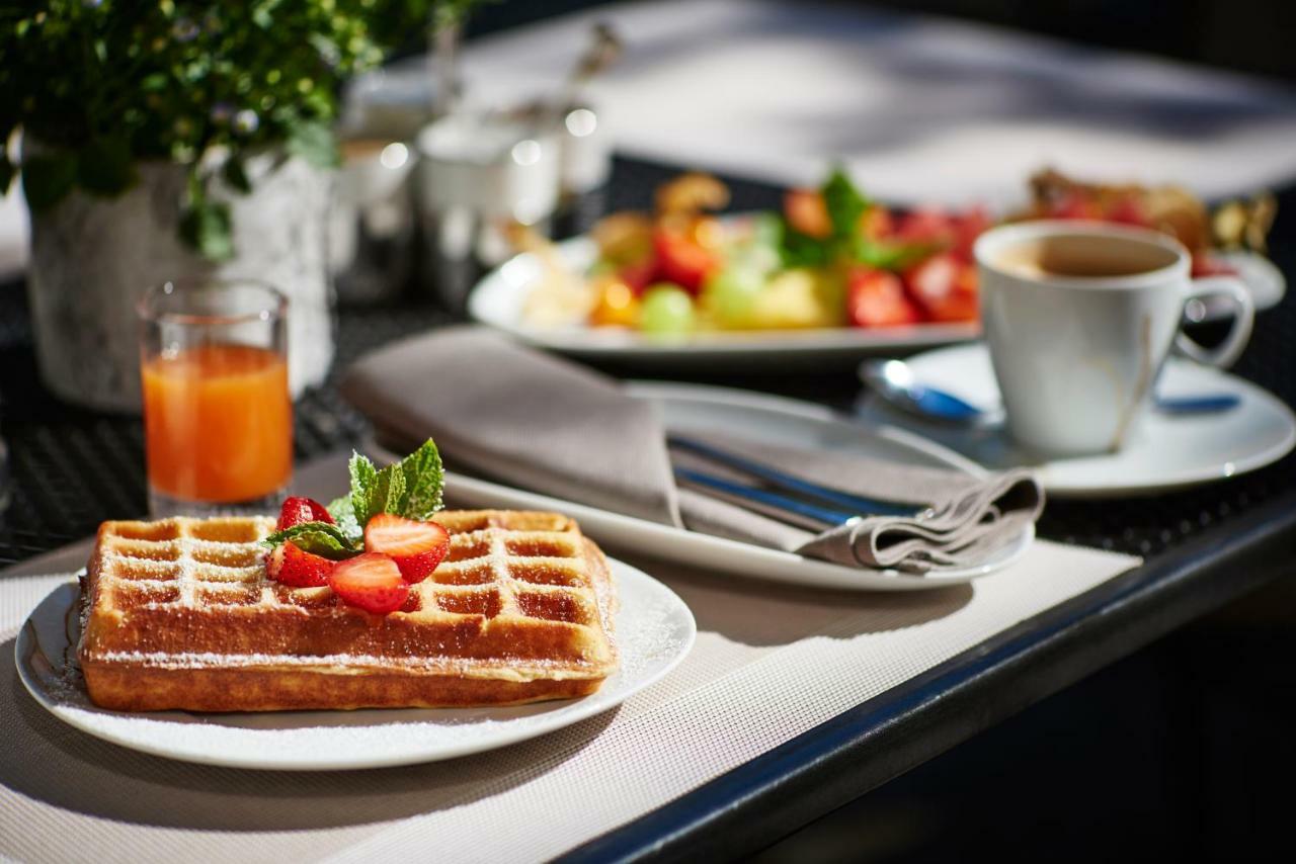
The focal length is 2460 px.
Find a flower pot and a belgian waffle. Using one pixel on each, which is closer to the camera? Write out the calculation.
Flower pot: at (154, 253), depth ≈ 89.1 cm
Belgian waffle: at (334, 646), depth ≈ 66.9 cm
Compare the depths: 66.9 < 89.1
Closer to the camera: belgian waffle
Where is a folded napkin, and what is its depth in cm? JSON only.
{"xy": [637, 457], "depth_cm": 79.3}
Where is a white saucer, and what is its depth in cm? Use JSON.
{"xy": [351, 729], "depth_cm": 66.2}
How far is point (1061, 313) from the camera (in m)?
0.849
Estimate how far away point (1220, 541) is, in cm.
80.8
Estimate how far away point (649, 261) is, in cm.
106.1
